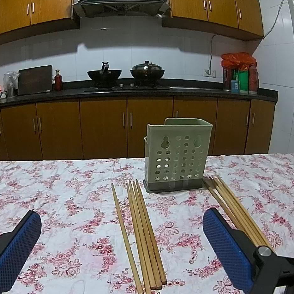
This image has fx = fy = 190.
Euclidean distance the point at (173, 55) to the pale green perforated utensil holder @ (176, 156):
6.4 ft.
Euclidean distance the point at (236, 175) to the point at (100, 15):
6.7 ft.
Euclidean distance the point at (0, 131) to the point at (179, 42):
6.8 ft.
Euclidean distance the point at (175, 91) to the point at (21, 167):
4.5 ft.
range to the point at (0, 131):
4.6 ft.
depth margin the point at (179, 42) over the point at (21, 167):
4.9 ft.
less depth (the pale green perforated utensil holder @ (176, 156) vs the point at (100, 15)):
The pale green perforated utensil holder @ (176, 156).
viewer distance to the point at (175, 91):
5.3 ft.
